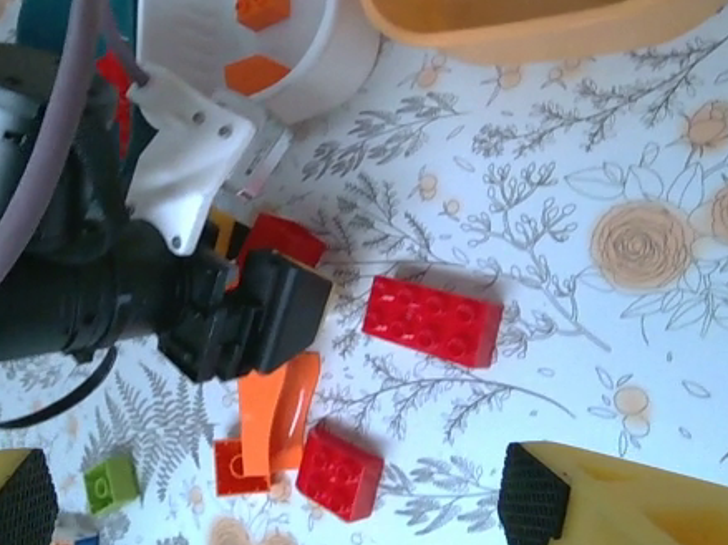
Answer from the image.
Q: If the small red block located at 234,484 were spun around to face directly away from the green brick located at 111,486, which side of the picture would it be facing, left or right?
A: Right.
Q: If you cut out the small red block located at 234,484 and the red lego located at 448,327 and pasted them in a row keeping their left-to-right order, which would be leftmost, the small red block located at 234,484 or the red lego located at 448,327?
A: The small red block.
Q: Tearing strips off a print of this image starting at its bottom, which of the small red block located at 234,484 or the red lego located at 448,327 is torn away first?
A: The small red block.
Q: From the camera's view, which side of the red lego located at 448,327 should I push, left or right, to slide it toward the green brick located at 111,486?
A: Right.
